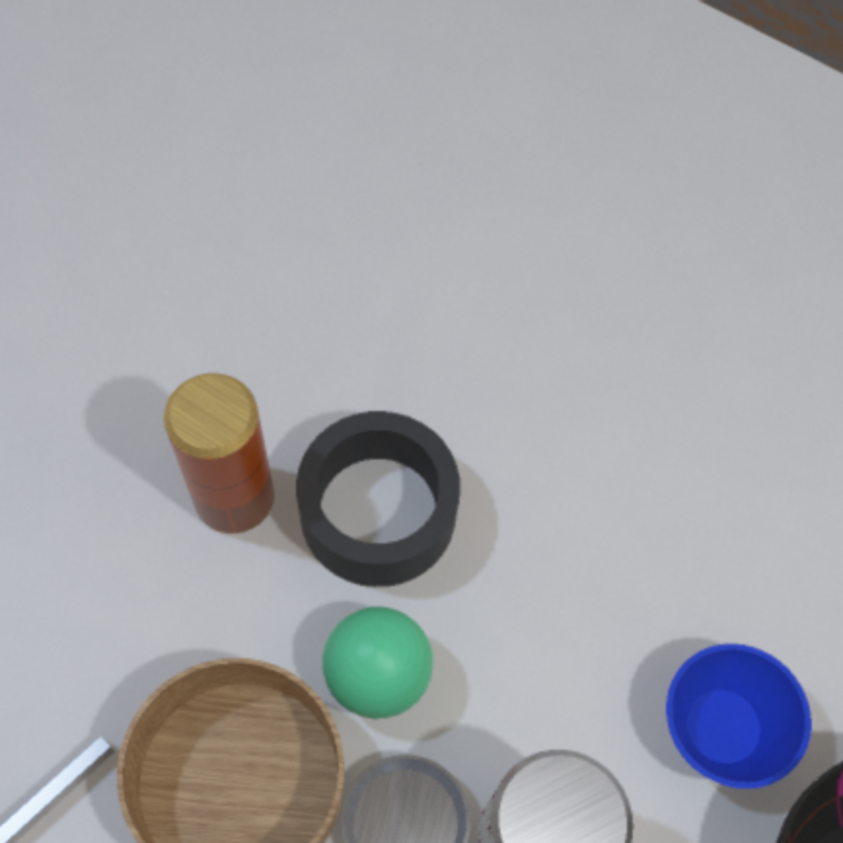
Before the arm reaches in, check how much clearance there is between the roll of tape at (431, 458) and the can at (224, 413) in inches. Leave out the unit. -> 0.7
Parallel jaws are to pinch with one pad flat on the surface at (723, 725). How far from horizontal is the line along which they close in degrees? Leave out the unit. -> 90
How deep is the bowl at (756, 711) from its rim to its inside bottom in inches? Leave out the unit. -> 1.4
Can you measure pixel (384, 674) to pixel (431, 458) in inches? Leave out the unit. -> 5.7
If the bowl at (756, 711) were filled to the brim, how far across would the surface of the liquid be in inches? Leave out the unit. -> 3.1
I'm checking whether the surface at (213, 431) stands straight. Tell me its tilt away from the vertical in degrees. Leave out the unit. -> 90
